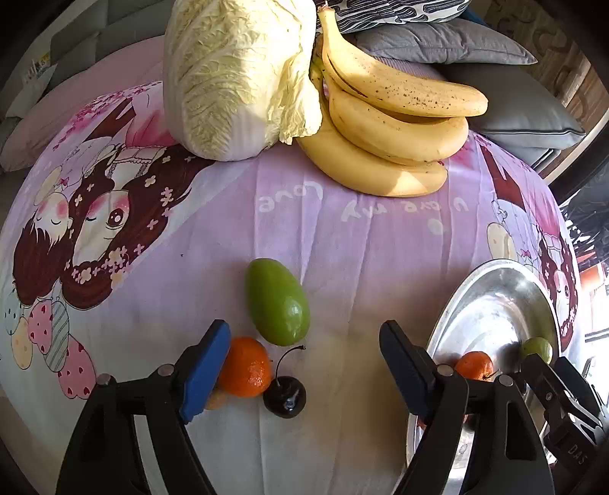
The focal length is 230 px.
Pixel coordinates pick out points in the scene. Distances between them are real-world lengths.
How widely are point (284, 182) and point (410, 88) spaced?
0.430 ft

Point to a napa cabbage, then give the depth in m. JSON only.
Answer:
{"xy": [235, 76], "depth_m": 0.095}

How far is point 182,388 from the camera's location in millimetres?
61

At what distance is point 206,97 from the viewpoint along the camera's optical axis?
10.8cm

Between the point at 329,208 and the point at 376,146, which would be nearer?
the point at 376,146

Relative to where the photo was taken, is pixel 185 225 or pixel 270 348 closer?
pixel 270 348

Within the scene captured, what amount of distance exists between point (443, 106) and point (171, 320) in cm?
27.2

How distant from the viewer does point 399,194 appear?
192mm

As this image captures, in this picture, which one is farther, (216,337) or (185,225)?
(185,225)

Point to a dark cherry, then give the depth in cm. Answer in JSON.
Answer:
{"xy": [284, 395], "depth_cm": 12.1}

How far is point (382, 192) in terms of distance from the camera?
0.621ft

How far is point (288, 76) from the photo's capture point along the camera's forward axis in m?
0.101

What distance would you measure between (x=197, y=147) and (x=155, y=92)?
9.55 inches

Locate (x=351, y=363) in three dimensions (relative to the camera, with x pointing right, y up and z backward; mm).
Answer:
(32, -69, -146)

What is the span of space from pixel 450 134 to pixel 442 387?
20.7 cm

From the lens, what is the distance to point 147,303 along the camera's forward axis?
145 mm

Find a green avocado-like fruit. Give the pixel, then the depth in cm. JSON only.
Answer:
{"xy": [276, 300], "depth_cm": 13.1}

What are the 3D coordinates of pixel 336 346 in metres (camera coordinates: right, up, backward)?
(0.022, -0.057, -0.149)

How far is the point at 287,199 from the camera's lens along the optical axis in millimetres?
180

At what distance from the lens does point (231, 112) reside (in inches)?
4.70

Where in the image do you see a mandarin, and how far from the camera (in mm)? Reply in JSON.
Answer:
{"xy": [246, 367], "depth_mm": 116}
